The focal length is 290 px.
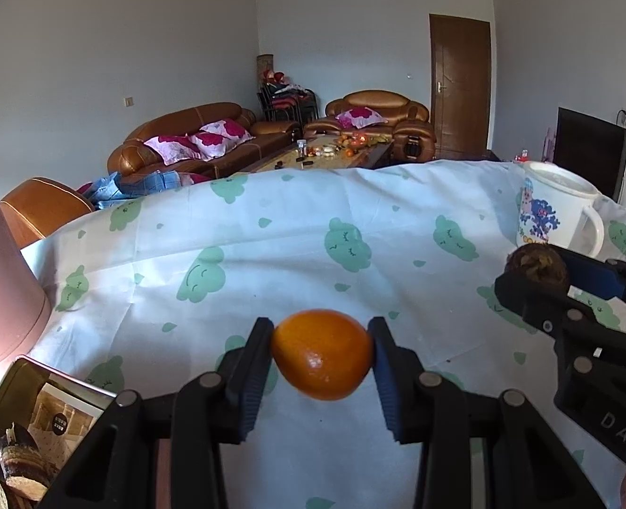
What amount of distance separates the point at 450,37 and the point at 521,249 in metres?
4.374

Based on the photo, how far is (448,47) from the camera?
113.46 inches

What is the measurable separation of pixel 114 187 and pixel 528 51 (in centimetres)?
369.6

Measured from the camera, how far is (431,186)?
315mm

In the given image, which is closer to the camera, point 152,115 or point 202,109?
point 152,115

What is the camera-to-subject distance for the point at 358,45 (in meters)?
3.256

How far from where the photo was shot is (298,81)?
379.6cm

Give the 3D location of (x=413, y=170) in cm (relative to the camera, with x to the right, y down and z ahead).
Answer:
(12.5, -10.5, 33.4)

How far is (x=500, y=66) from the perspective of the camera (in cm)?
262.4

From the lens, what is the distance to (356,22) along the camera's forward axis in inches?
120.73

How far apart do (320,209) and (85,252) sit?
11.24 inches

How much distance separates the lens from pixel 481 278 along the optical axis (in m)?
0.236

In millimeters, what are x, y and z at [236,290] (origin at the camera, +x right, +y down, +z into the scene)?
(-67, 32, 247)

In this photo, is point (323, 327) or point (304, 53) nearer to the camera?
point (323, 327)

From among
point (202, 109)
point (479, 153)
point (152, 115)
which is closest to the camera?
point (152, 115)

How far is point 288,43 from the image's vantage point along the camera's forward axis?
350.7 centimetres

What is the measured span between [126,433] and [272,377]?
0.419 feet

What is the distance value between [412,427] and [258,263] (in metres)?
0.223

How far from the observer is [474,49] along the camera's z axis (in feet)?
9.034

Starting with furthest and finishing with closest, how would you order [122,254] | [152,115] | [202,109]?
[202,109] → [152,115] → [122,254]

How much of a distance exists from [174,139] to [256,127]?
131.7cm

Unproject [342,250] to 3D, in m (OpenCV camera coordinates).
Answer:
(0.029, -0.003, 0.287)

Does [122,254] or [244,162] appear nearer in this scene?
[122,254]
